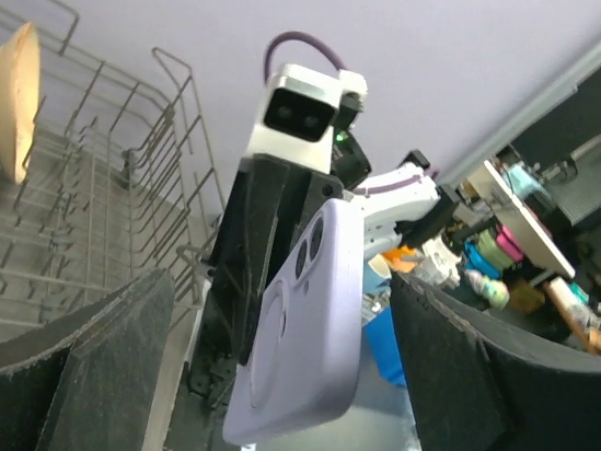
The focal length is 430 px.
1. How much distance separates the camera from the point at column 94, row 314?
9.5 cm
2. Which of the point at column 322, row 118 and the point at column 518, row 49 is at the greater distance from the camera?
the point at column 518, row 49
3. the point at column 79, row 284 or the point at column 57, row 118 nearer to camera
the point at column 79, row 284
